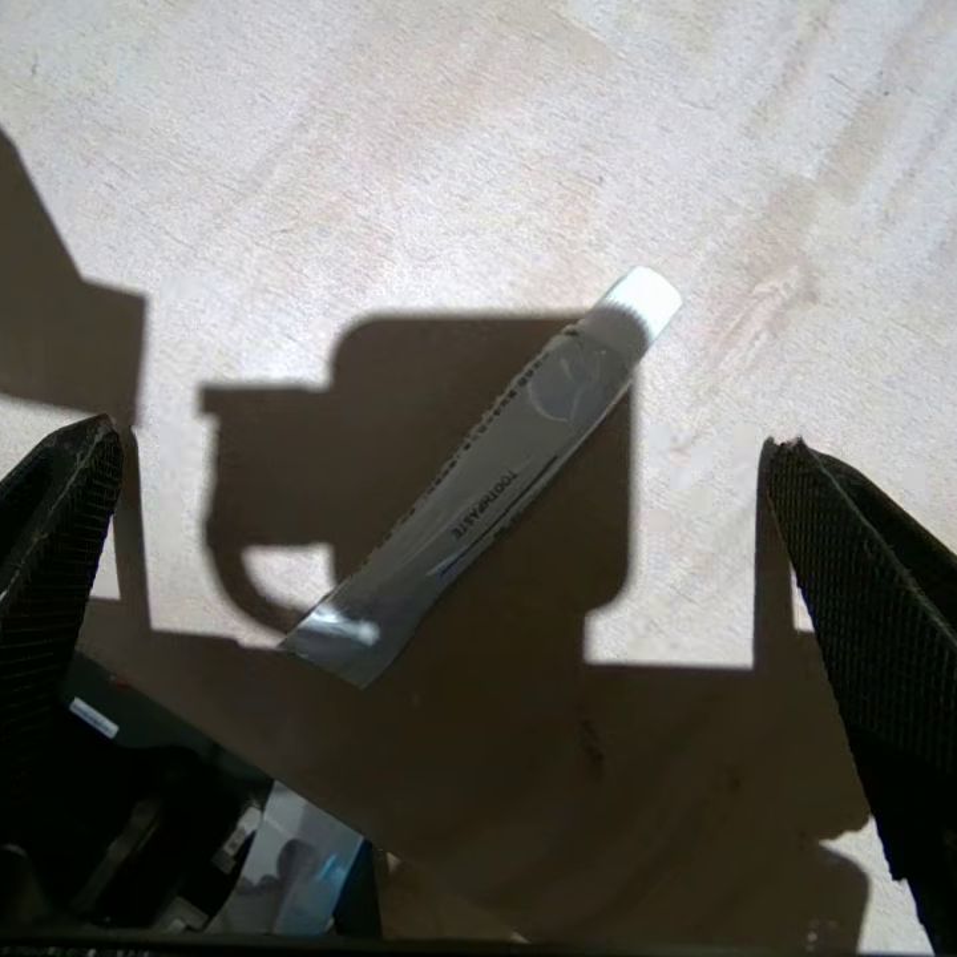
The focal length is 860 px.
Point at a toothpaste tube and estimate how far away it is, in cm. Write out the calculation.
Position in the image: (484, 493)
Opposite edges: (321, 668), (666, 280)
Span in pixels = √((666 − 321)² + (668 − 280)²) = 519 px
Physical span ≈ 7.7 cm
Depth = focal length × physical span / span in pixels = 860 × 7.7 / 519 = 12.8 cm
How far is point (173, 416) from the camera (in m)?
0.132
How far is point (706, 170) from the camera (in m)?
0.126
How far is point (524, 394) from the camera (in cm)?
11.9
